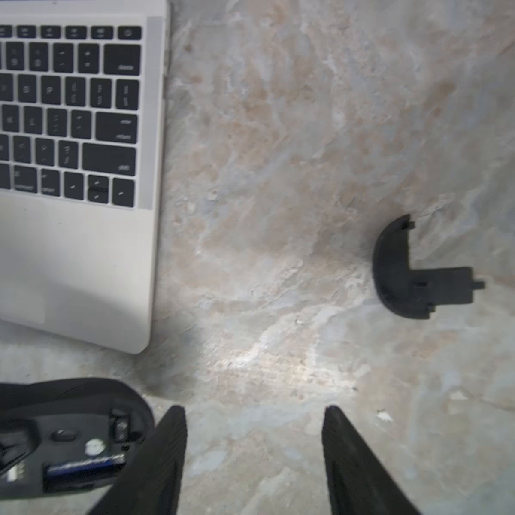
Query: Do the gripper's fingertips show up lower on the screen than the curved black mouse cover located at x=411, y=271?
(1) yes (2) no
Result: 1
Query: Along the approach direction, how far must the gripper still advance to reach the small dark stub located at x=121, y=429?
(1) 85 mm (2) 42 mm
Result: 2
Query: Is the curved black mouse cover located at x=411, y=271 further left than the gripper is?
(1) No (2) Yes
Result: 1
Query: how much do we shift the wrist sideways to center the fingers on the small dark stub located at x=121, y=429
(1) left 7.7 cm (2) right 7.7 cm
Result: 1
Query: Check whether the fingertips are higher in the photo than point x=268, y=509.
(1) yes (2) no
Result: 1
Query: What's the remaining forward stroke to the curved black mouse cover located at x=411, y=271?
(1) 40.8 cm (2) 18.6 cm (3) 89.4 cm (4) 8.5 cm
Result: 4
